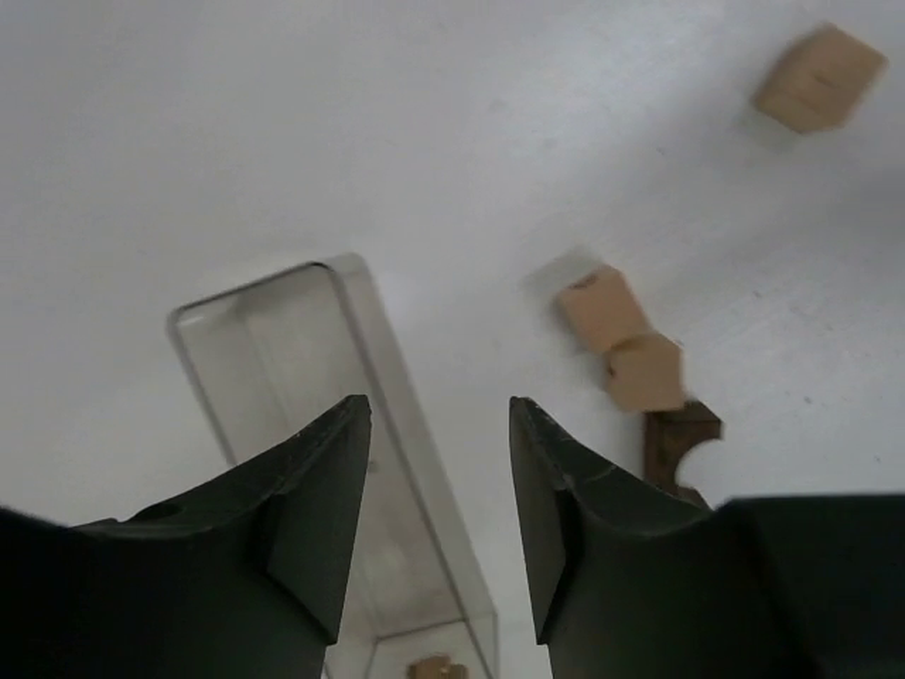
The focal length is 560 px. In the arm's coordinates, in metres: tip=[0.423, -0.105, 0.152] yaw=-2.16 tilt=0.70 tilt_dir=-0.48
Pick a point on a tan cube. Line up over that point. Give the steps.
Tan cube: at (812, 92)
Going straight down, the gripper lands at: (468, 325)
Offset right in the image ≈ 0.143 m
Offset up in the image ≈ 0.103 m
Image right, in the arm's axes = (cos(yaw), sin(yaw)) = (cos(-2.16), sin(-2.16)) = (-0.556, -0.831)
Image up, in the arm's axes = (-sin(yaw), cos(yaw)) = (0.831, -0.556)
Move = offset right · image right + offset up · image up = 0.143 · (-0.556, -0.831) + 0.103 · (0.831, -0.556) = (0.006, -0.176) m
New position = tip + move = (0.423, -0.105) + (0.006, -0.176) = (0.429, -0.281) m
Distance to move = √(0.006² + (-0.176)²) = 0.176 m
Lined up before moving (within 0.02 m)? 0.176 ≥ 0.02, so no
